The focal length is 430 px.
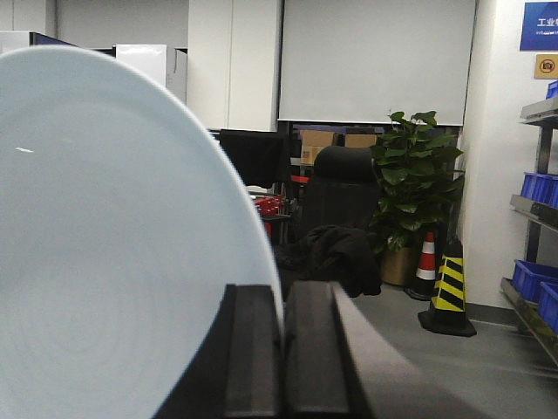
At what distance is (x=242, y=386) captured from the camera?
0.241ft

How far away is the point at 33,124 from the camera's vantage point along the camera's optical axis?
6.05 inches

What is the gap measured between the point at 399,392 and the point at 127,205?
0.11 meters

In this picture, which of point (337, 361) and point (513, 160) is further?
point (513, 160)

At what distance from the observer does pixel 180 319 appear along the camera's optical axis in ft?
0.47

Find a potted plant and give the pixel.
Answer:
[417,175]

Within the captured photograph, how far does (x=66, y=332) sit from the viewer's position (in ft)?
0.51

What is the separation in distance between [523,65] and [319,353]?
295.7cm

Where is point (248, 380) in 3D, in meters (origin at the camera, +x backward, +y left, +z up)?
(-0.075, 0.005, -0.032)

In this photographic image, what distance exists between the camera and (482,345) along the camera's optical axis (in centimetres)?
233.1

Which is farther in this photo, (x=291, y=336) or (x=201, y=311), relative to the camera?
(x=201, y=311)

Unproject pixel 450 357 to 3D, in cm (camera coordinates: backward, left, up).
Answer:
(-218.0, -86.3, -81.6)

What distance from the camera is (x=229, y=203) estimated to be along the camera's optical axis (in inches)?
5.00

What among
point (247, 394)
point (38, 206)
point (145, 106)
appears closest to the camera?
point (247, 394)

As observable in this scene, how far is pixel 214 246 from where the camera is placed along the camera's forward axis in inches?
5.20

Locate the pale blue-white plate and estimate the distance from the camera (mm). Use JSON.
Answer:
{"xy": [113, 244], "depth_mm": 152}

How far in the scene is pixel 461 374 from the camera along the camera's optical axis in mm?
2017

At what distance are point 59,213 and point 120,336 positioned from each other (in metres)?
0.05

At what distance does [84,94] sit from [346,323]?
0.376ft
